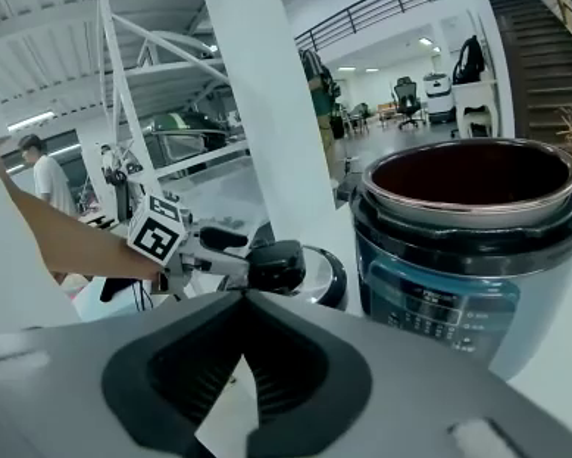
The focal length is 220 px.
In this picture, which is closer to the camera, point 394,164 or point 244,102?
point 394,164

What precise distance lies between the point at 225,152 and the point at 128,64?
1.173 meters

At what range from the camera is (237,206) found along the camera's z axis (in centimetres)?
110.4

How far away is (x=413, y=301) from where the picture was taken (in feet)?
0.522

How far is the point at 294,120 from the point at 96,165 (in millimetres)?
5224

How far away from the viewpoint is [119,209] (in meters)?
2.021

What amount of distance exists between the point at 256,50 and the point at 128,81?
0.540 m

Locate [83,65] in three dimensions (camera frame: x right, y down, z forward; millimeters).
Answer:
(-3057, -2391, 1933)

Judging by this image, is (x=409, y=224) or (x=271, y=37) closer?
(x=409, y=224)

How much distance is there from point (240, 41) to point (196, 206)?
755 millimetres

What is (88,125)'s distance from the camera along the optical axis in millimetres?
3354

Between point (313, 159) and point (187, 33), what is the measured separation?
4.001 ft

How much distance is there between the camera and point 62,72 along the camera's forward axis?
1.801m

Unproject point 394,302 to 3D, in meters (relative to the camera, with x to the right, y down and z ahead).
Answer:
(0.087, 0.060, 0.175)

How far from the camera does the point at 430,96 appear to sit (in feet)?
13.624

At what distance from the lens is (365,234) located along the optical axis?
201 millimetres

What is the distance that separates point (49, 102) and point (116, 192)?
2971 mm

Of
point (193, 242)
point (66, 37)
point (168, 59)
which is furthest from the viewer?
point (66, 37)

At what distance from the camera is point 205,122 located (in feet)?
2.979

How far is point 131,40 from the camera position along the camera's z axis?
2.702ft

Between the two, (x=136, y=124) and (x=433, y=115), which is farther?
(x=433, y=115)

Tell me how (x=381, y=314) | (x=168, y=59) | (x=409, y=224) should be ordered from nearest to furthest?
(x=409, y=224) < (x=381, y=314) < (x=168, y=59)

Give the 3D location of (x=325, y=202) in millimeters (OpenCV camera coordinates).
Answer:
(190, -123, 1061)
